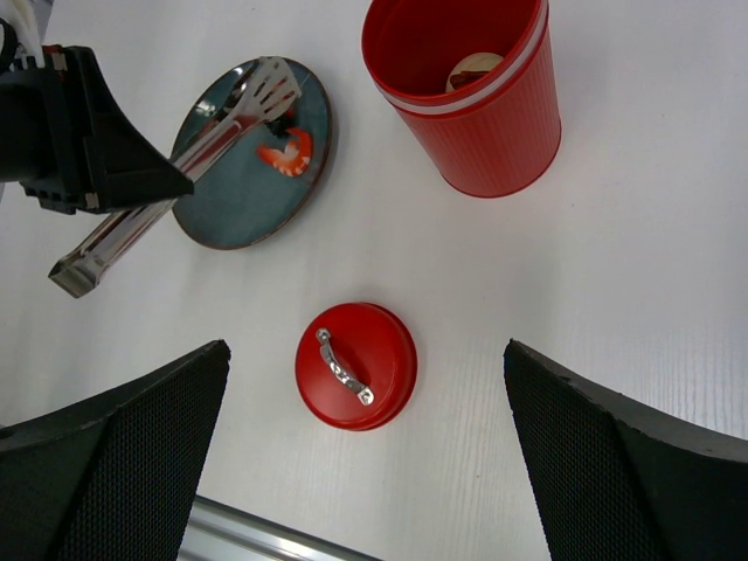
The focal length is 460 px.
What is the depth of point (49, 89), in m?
0.26
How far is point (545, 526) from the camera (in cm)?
11.5
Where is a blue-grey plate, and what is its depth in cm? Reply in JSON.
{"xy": [240, 203], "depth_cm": 48.2}
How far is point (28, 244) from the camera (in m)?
0.65
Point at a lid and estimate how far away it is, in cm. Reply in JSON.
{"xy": [357, 362], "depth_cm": 37.5}
